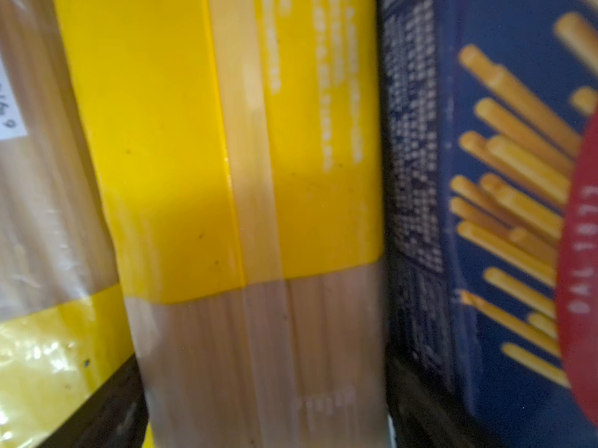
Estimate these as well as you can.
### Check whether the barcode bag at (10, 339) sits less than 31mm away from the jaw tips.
No

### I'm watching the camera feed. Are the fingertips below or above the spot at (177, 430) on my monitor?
Above

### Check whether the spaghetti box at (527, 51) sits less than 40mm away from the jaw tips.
No

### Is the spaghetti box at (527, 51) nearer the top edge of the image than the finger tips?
Yes

